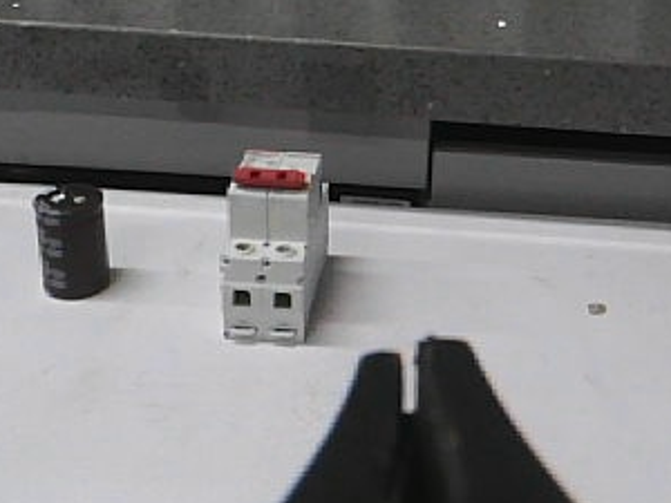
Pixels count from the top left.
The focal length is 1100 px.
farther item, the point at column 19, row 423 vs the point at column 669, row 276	The point at column 669, row 276.
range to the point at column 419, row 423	0.097 metres.
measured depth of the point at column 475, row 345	0.489 metres.
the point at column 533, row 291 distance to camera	0.528 metres.
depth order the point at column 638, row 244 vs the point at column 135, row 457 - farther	The point at column 638, row 244.
